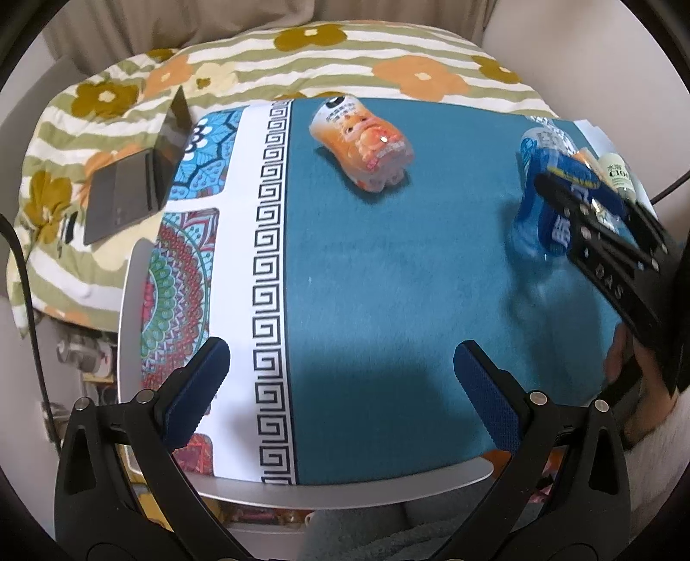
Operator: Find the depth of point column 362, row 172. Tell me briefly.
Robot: The distance from the camera to point column 362, row 172 is 21.4 cm.
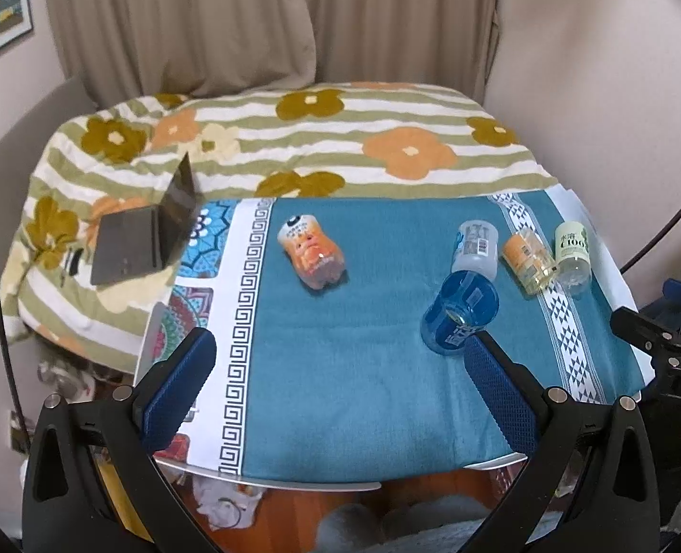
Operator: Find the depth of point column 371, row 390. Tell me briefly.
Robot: The distance from the camera to point column 371, row 390 is 32.7 cm.
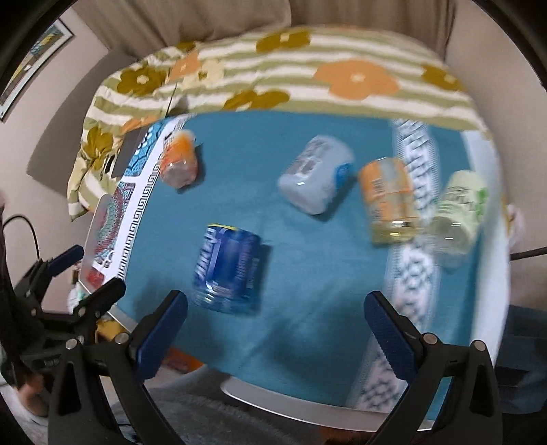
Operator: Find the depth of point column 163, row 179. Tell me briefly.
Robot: The distance from the camera to point column 163, row 179 is 27.9 cm.
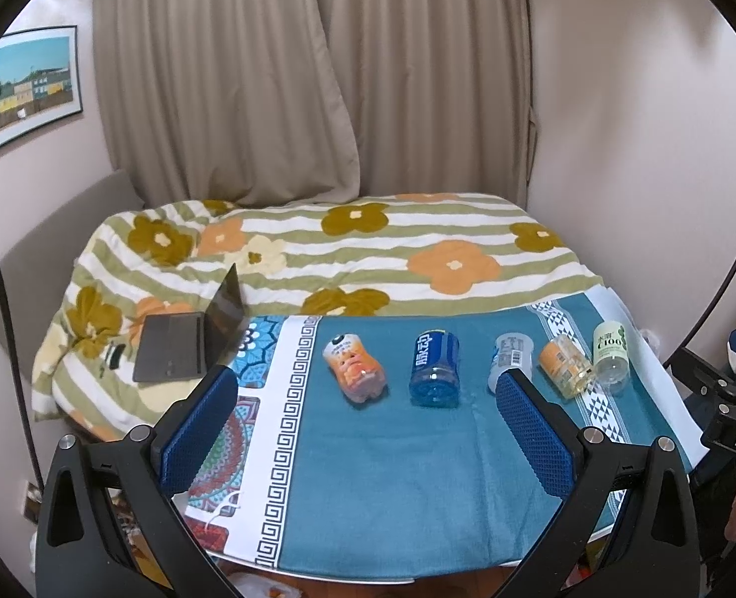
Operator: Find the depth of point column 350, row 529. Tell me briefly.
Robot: The distance from the camera to point column 350, row 529 is 28.2 cm.
